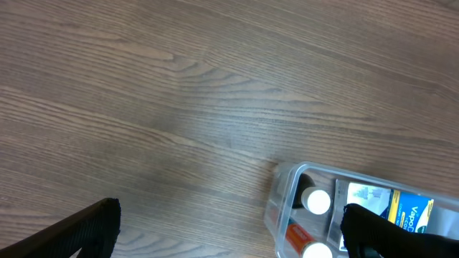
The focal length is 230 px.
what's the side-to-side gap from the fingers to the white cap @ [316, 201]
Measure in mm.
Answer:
Right by 104mm.
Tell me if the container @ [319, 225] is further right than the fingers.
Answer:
Yes.
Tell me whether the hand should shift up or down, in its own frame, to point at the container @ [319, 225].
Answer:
Down.
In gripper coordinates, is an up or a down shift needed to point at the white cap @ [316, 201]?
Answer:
Down.
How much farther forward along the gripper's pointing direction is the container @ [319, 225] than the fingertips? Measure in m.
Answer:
Approximately 0.219m.
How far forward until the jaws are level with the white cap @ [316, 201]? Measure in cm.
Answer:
Approximately 14.3cm.
